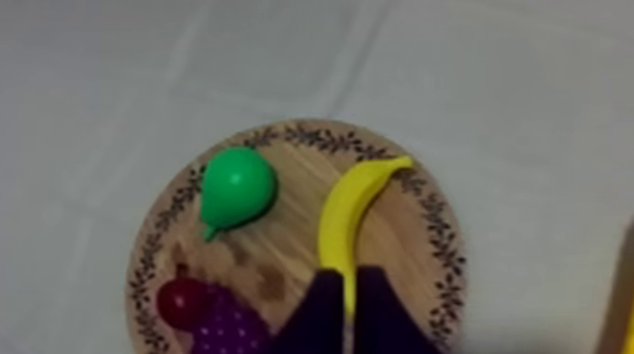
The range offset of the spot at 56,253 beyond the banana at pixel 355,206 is 8.4 cm.
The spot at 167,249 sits 52.1 cm from the camera.
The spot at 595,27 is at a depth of 53.8 cm.
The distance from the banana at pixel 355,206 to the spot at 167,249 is 18.5 cm.
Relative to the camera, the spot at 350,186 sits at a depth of 47.5 cm.
